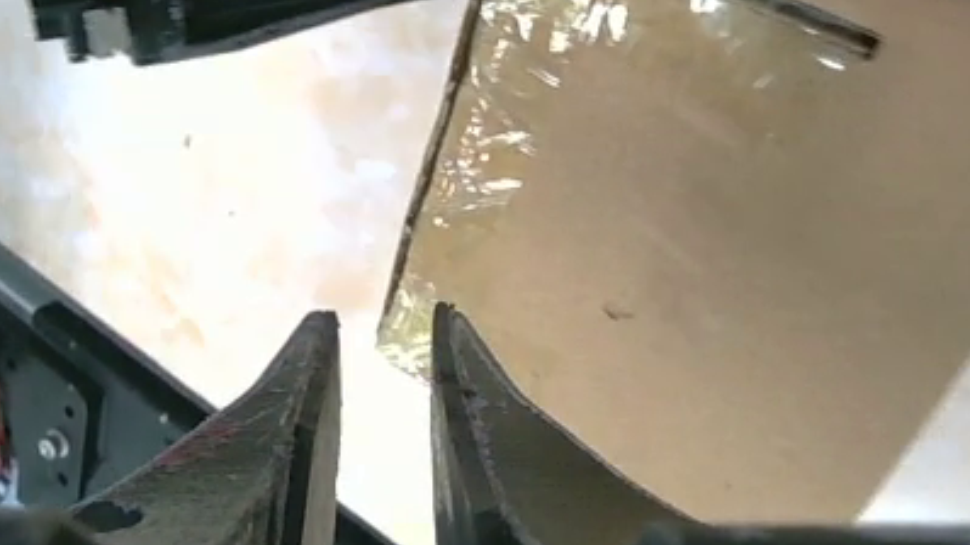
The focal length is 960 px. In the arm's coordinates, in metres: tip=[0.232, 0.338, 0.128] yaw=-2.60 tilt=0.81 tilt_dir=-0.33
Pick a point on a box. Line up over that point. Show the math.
Box: pixel (749, 169)
Going straight down, the gripper lands at: (533, 245)
Error right in the image ≈ 0.040 m
Error up in the image ≈ 0.022 m
Image right, in the arm's axes = (cos(yaw), sin(yaw)) = (cos(-2.60), sin(-2.60)) = (-0.857, -0.516)
Image up, in the arm's axes = (-sin(yaw), cos(yaw)) = (0.516, -0.857)
Move = error right × image right + error up × image up = 0.040 × (-0.857, -0.516) + 0.022 × (0.516, -0.857) = (-0.023, -0.039) m
Target = tip + move = (0.232, 0.338) + (-0.023, -0.039) = (0.209, 0.299) m
Length of the move = √((-0.023)² + (-0.039)²) = 0.045 m
Lined up to begin with (within 0.02 m)? 0.045 ≥ 0.02, so no
